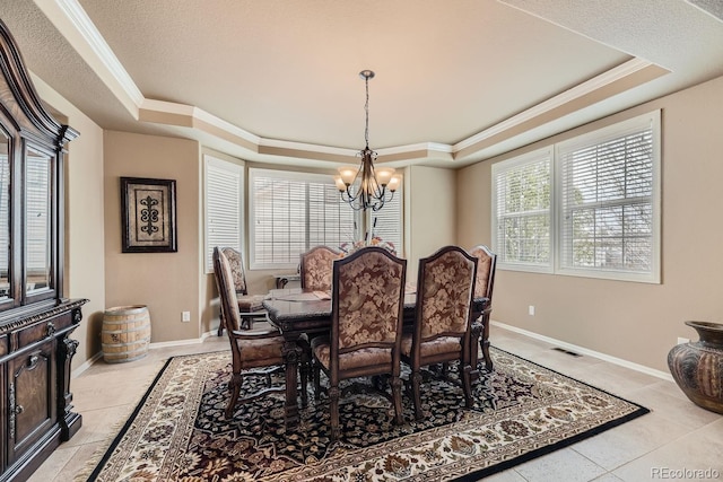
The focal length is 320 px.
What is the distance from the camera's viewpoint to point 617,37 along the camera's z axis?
6.66ft

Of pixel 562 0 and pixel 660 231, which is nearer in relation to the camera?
pixel 562 0

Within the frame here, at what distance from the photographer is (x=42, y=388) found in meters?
1.83

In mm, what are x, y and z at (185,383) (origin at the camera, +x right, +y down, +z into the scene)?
(-1541, 1249, 2820)

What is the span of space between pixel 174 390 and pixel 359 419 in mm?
1624

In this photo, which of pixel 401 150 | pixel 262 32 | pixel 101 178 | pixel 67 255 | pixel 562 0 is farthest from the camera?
pixel 401 150

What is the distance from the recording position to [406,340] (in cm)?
238

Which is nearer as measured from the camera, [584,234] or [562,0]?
[562,0]

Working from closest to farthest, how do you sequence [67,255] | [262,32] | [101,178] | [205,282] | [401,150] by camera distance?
1. [262,32]
2. [67,255]
3. [101,178]
4. [205,282]
5. [401,150]

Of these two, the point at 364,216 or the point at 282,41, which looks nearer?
the point at 282,41

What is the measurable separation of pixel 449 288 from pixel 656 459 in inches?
56.5

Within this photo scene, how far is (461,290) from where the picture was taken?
2.27 m

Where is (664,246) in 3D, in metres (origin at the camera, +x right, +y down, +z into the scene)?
(2.72, 0.05, 2.88)

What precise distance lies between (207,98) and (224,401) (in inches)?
113

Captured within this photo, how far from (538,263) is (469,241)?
125cm

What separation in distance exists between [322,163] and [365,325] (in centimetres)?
349

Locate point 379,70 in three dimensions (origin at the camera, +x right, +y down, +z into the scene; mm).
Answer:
(150, -1460, 2752)

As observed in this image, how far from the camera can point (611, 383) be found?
2.77 m

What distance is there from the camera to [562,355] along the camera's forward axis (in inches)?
137

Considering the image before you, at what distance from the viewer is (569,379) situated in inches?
111

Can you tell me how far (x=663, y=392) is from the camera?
258cm

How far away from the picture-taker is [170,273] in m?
3.83

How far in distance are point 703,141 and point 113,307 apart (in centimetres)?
585
